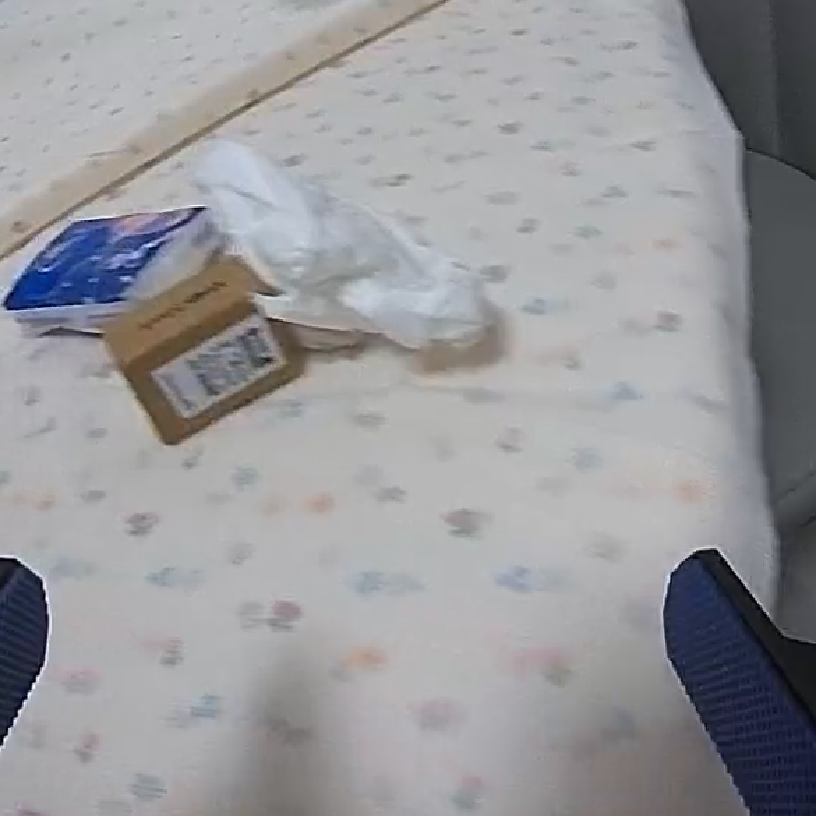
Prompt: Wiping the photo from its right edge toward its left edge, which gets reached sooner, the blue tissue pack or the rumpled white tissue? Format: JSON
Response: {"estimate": "the rumpled white tissue"}

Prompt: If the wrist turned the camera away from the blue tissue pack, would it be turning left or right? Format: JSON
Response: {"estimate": "right"}

